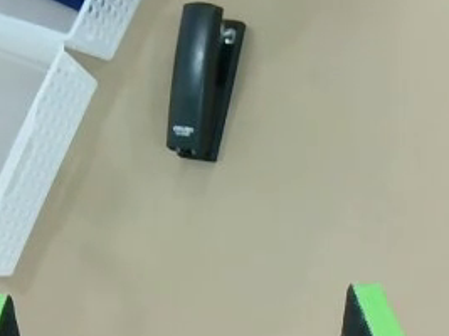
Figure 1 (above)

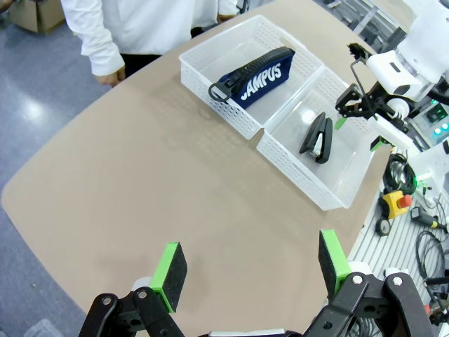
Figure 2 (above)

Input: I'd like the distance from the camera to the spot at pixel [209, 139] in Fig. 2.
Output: It's about 0.488 m away.
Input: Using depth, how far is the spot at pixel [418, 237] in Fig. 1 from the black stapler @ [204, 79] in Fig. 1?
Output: Close to 0.190 m.
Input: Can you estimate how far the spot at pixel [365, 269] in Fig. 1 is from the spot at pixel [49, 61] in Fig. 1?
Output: Around 0.332 m.
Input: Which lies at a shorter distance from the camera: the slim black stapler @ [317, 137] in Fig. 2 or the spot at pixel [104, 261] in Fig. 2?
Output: The spot at pixel [104, 261] in Fig. 2 sits closer.
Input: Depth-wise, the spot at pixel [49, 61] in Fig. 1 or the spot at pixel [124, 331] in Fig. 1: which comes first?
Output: The nearer one is the spot at pixel [124, 331] in Fig. 1.
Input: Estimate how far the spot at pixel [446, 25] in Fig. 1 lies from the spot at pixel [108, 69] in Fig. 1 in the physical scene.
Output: Around 0.290 m, point to point.
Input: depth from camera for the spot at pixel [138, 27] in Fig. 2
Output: 0.558 m, roughly.
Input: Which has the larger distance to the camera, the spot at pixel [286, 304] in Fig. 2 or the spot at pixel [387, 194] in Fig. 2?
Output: I'd go with the spot at pixel [387, 194] in Fig. 2.
